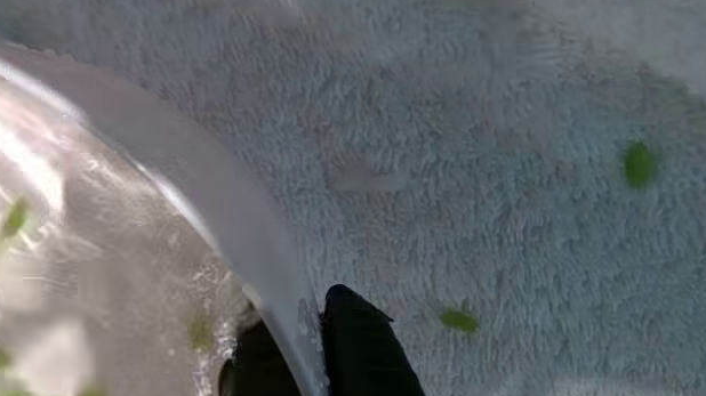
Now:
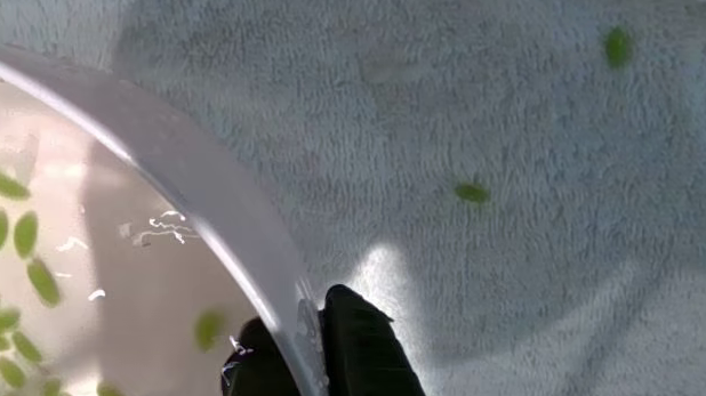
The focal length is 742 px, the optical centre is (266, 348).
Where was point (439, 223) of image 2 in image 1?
[420, 352]
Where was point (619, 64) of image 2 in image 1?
[641, 183]
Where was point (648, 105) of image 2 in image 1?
[674, 231]
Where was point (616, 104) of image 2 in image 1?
[635, 228]
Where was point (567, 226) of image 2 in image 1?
[572, 362]
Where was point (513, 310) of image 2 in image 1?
out of view
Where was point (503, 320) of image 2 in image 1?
out of view
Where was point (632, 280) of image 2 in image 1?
out of view
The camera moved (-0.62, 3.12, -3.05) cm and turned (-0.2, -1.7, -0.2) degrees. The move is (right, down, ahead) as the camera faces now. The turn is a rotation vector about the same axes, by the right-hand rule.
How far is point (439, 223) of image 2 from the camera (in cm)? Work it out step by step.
Same point in image 1: (420, 352)
Lens distortion: small
Without the rotation = (420, 352) rotated by (0.2, 1.7, 0.2) degrees = (443, 350)
Parallax in y = 350 − 223 = 127 px
Pixels from centre = 350 − 348 = 2 px
Depth = (focal length × move down − pixels from centre × move ahead) / parallax = (742 × 3.12 − 2 × (-3.05)) / 127 = (2315.04 − (-6.1)) / 127 = 2321.14 / 127 = 18.3 cm
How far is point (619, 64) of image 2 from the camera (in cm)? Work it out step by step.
Same point in image 1: (641, 183)
Lens distortion: small
Without the rotation = (641, 183) rotated by (0.2, 1.7, 0.2) degrees = (670, 179)
Parallax in y = 179 − 64 = 115 px
Pixels from centre = 179 − 348 = -169 px
Depth = (focal length × move down − pixels from centre × move ahead) / parallax = (742 × 3.12 − (-169) × (-3.05)) / 115 = (2315.04 − 515.45) / 115 = 1799.59 / 115 = 15.6 cm
